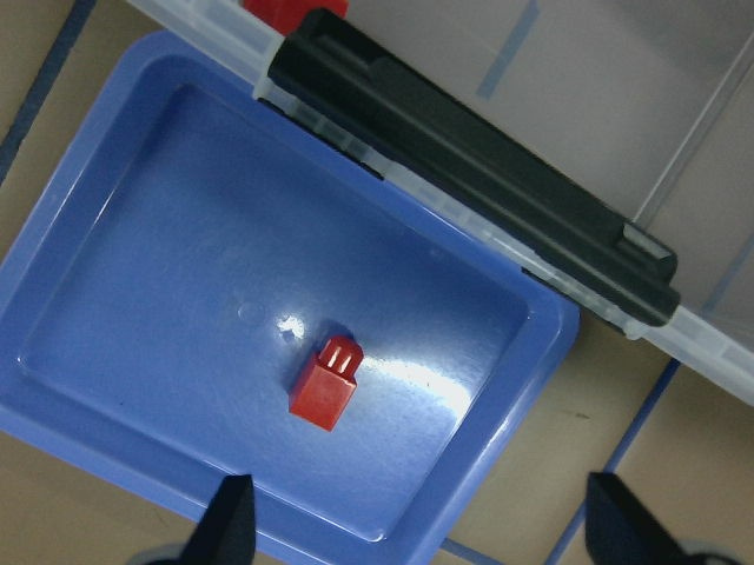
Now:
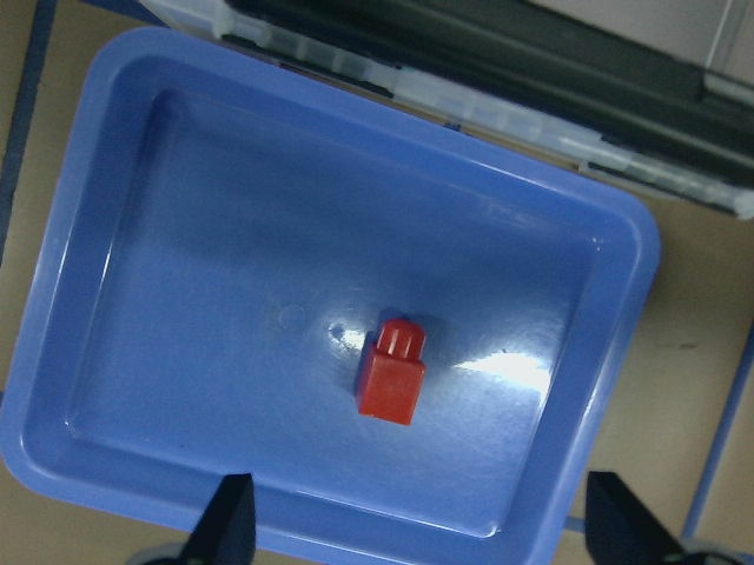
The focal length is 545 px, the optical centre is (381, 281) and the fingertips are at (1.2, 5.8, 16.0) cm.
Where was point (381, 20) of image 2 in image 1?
[386, 127]
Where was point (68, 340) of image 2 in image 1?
[41, 285]
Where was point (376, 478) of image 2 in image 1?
[289, 470]
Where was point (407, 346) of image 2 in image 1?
[345, 363]
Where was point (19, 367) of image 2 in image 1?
out of view
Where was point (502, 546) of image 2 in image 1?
[384, 552]
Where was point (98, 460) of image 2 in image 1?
[42, 401]
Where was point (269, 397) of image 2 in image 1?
[212, 378]
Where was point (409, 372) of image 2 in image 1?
[341, 386]
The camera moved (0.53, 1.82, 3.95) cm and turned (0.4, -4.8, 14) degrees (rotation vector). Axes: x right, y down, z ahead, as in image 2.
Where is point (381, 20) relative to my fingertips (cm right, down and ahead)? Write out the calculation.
In image 1: (386, 127)
Lens distortion: small
With the camera's turn undone = (386, 127) rotated by (-0.4, 4.8, -14) degrees = (394, 129)
Shift in y = 129 − 20 = 109 px
Pixels from centre = 129 − 281 = -152 px
Depth = (focal length × move down − pixels from centre × move ahead) ÷ shift = (545 × 1.82 − (-152) × 3.95) ÷ 109 = (991.9 − (-600.4)) ÷ 109 = 1592.3 ÷ 109 = 14.6 cm
Right of the camera = (x − centre x) × depth ÷ focal length = (381 − 381) × 14.6 ÷ 545 = 0.0 cm
Down from the camera = (y − centre y) × depth ÷ focal length = (20 − 281) × 14.6 ÷ 545 = -7.0 cm
From the fingertips = (right, down, depth) − fingertips = (0.0, -7.0, 14.6) − (1.2, 5.8, 16.0) = (-1.2, -12.8, -1.4) cm
Between the fingers? no
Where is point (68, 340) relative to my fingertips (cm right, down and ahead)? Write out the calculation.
In image 1: (41, 285)
Lens distortion: small
With the camera's turn undone = (41, 285) rotated by (-0.4, 4.8, -14) degrees = (112, 362)
Shift in x = 112 − 68 = 44 px
Pixels from centre = 112 − 381 = -269 px
Depth = (focal length × move right − pixels from centre × move ahead) ÷ shift = (545 × 0.53 − (-269) × 3.95) ÷ 44 = (288.85 − (-1062.55)) ÷ 44 = 1351.4 ÷ 44 = 30.7 cm
Right of the camera = (x − centre x) × depth ÷ focal length = (68 − 381) × 30.7 ÷ 545 = -17.6 cm
Down from the camera = (y − centre y) × depth ÷ focal length = (340 − 281) × 30.7 ÷ 545 = 3.3 cm
From the fingertips = (right, down, depth) − fingertips = (-17.6, 3.3, 30.7) − (1.2, 5.8, 16.0) = (-18.8, -2.5, 14.7) cm
Between the fingers? no
